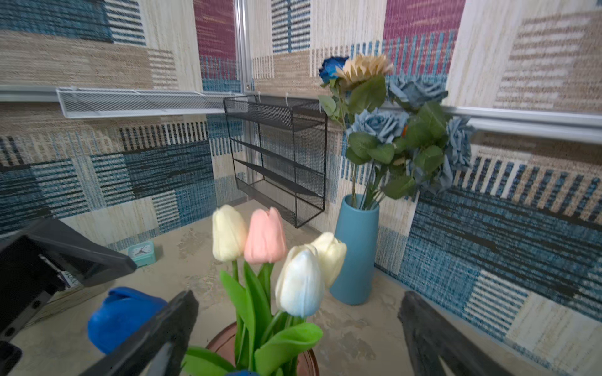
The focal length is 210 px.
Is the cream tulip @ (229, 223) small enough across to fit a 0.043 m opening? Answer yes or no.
Yes.
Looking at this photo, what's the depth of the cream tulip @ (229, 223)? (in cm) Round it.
18 cm.
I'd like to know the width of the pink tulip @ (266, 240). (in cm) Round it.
3 cm.
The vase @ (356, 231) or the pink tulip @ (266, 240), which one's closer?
The pink tulip.
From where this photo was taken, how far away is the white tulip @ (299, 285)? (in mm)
135 mm.
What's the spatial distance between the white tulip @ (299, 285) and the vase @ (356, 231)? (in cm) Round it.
29 cm.
